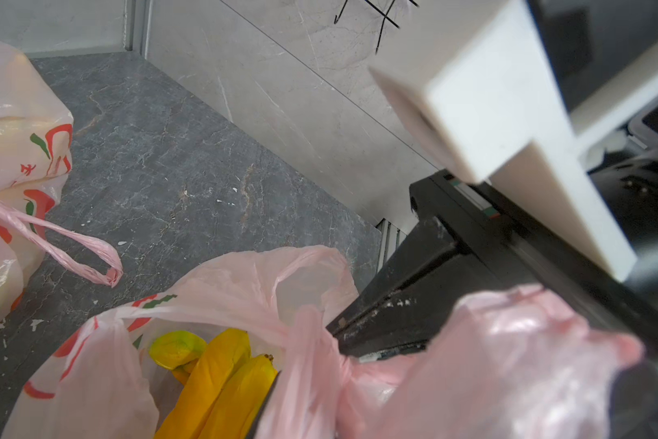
If a function returns true when its first argument is nearer the camera, does `check(the yellow banana at (241, 411), the pink handle at (0, 210))` return true?
yes
Taking horizontal pixel position as a number rising toward the right, does the yellow banana at (241, 411) score lower than the pink handle at (0, 210)?
no
From which side of the photo should a sideways-moving cover start so that the yellow banana at (241, 411) stays visible longer than the pink handle at (0, 210), left or right?
left
